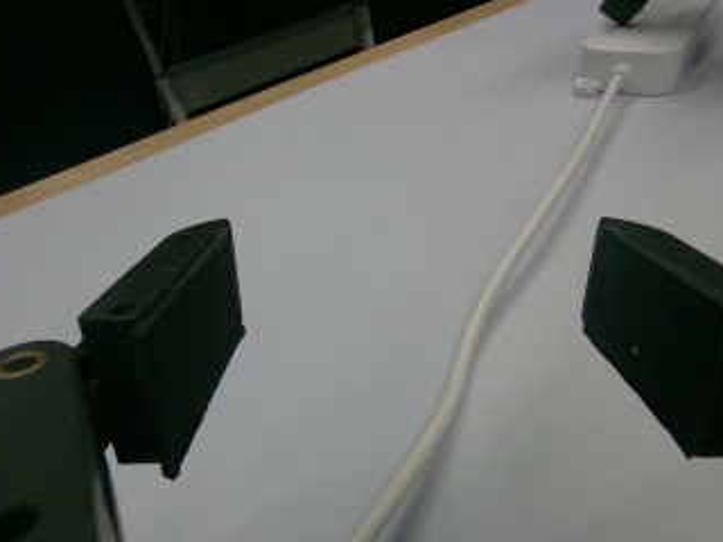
What is the depth value of the point at (419, 373)? Answer in cm. Number only. Answer: 20.6
Depth estimate for the point at (294, 186), please. Answer in cm. Number only. Answer: 34.4
What distance separates the point at (439, 226) from the camera? Answer in cm. Number only. Answer: 27.8
Determine whether the point at (351, 274) is positioned at a distance of less than 38cm from the camera. Yes or no? Answer: Yes.
depth from camera for the point at (159, 281)
Answer in cm. Number only. Answer: 8.1
distance camera the point at (55, 290)
Answer in cm. Number only. Answer: 30.4
How far is the point at (294, 186) from the point at (351, 274)? Answer in cm. Number only. Answer: 10.9
